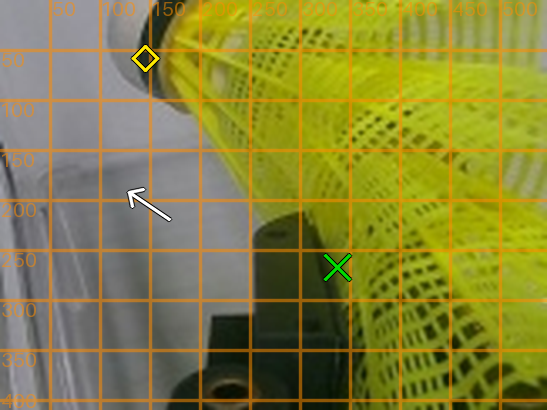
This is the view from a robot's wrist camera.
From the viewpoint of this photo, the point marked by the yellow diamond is 13.3 cm away.
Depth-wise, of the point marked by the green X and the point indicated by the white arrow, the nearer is the point marked by the green X.
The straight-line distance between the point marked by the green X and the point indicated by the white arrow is 12.6 cm.
